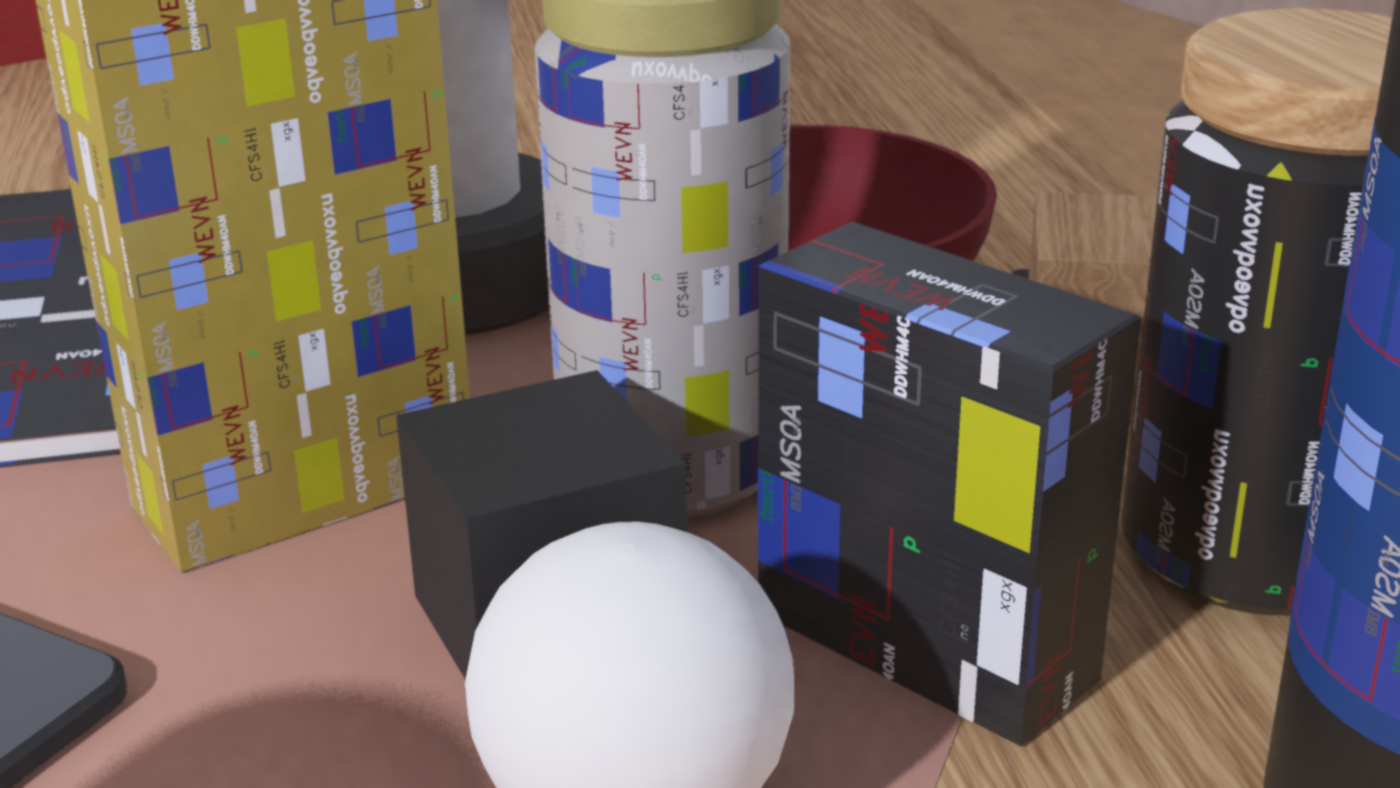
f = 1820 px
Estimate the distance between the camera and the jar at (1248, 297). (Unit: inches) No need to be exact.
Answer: 16 inches
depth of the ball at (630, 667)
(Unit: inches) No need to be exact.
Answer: 13 inches
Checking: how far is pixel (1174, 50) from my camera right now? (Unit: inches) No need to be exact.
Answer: 116 inches
